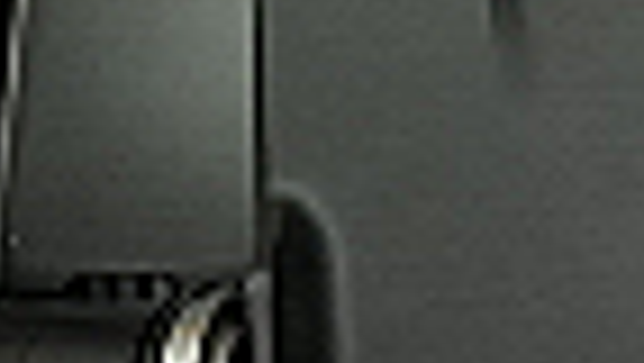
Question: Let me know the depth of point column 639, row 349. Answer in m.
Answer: Around 0.401 meters.

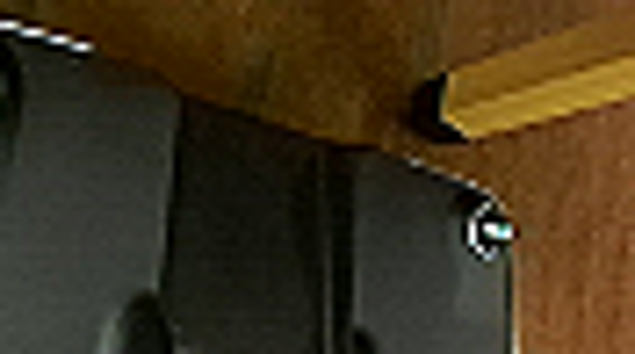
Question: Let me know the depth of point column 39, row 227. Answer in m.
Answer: Around 0.450 meters.

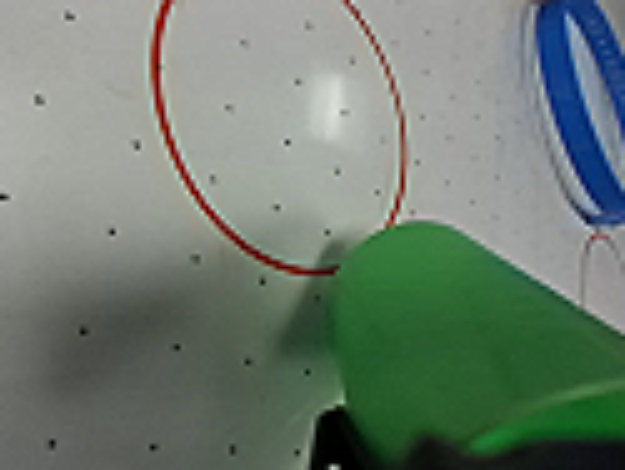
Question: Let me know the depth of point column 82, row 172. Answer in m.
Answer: Around 0.112 meters.

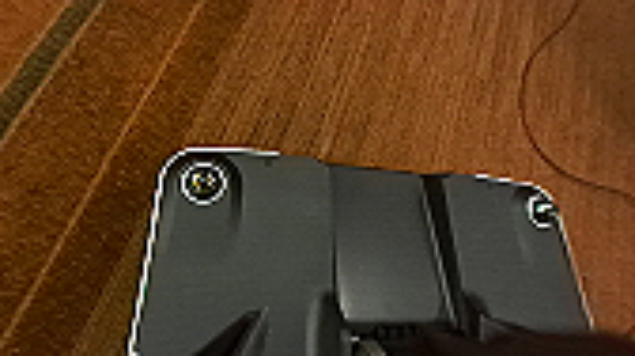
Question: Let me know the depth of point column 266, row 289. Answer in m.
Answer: Around 0.403 meters.

